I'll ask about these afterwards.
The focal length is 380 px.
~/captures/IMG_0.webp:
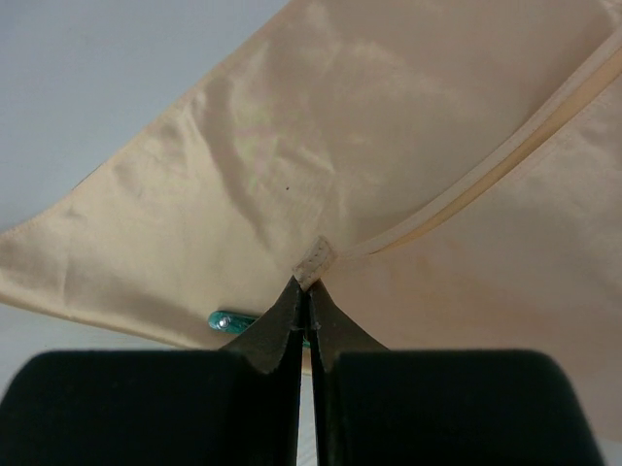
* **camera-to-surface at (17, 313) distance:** 28.7 centimeters.
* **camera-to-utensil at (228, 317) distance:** 24.5 centimeters.
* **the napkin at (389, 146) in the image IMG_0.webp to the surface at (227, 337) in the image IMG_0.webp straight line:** 16.0 centimeters.
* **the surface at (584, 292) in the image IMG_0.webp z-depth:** 20.1 centimeters.
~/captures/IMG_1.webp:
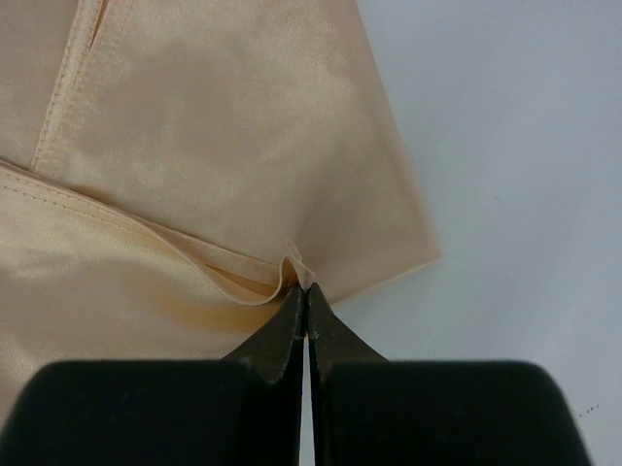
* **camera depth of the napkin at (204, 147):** 14.7 centimeters.
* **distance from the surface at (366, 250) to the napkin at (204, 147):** 8.0 centimeters.
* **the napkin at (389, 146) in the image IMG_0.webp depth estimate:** 24.0 centimeters.
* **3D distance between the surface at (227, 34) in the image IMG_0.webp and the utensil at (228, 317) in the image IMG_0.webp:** 20.6 centimeters.
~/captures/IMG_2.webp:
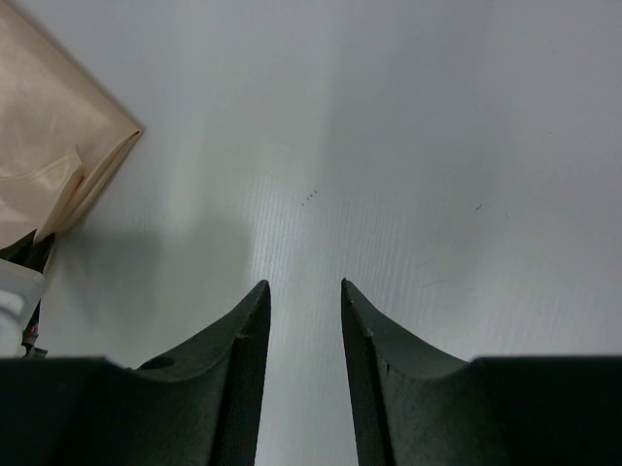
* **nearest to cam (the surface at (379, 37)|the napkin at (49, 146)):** The surface at (379, 37).
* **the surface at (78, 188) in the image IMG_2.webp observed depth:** 29.5 centimeters.
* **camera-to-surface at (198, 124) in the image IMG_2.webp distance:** 27.3 centimeters.
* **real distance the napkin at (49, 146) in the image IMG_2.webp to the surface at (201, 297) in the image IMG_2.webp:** 18.1 centimeters.
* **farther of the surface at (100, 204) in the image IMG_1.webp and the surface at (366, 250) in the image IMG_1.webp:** The surface at (366, 250) in the image IMG_1.webp.
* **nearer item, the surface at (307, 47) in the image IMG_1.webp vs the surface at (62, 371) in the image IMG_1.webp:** The surface at (62, 371) in the image IMG_1.webp.
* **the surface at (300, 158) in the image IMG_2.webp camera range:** 25.5 centimeters.
